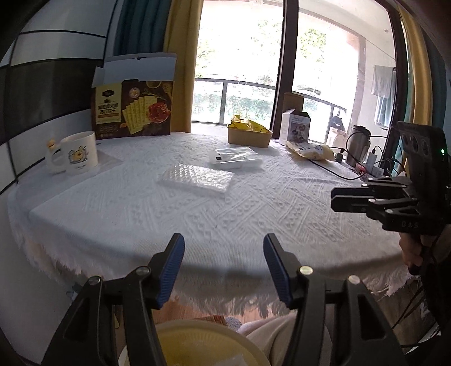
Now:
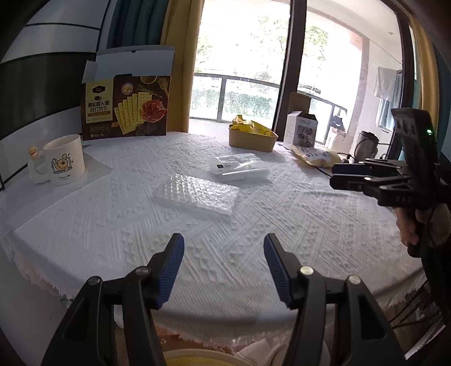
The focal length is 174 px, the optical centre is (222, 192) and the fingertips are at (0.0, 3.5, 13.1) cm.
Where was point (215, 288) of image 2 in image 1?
[209, 244]
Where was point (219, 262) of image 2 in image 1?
[213, 226]
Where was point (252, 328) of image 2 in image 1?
[241, 282]
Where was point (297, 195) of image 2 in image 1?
[287, 181]
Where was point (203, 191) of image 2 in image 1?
[202, 175]
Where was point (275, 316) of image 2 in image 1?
[261, 269]
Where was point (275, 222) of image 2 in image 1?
[265, 199]
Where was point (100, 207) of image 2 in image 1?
[113, 188]
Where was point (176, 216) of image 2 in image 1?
[179, 193]
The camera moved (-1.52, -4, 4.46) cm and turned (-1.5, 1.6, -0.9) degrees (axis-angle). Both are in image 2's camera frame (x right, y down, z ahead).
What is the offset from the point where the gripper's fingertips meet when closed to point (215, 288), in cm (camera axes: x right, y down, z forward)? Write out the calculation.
Same point in image 1: (209, 244)
Lens distortion: too large to triangulate
Estimated depth ≈ 15.4 cm
Right of the camera ≈ -0.7 cm
Down from the camera ≈ 9.6 cm
Offset = (right, down, depth) − fingertips = (-0.7, 9.6, 15.4) − (0.0, 3.5, 13.1) = (-0.7, 6.1, 2.3) cm
Between the fingers? no
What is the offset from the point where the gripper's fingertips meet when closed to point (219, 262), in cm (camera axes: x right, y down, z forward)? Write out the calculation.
Same point in image 1: (213, 226)
Lens distortion: too large to triangulate
Estimated depth ≈ 18.2 cm
Right of the camera ≈ -0.4 cm
Down from the camera ≈ 7.9 cm
Offset = (right, down, depth) − fingertips = (-0.4, 7.9, 18.2) − (0.0, 3.5, 13.1) = (-0.4, 4.4, 5.1) cm
Between the fingers? no
